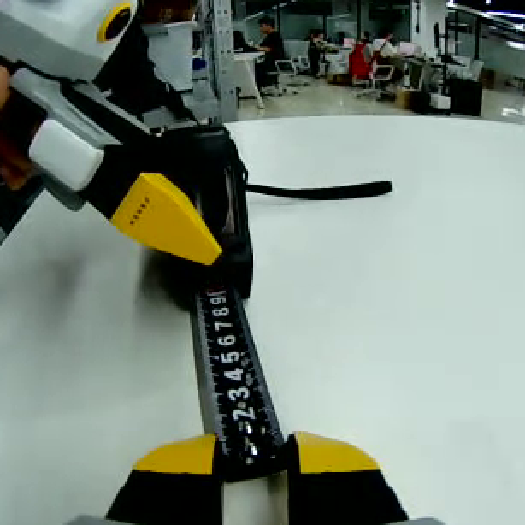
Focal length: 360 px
the black tape measure seen at (236, 402) span across = 2.7 centimetres
camera-to-black tape measure seen at (236, 402) distance = 13.0 centimetres
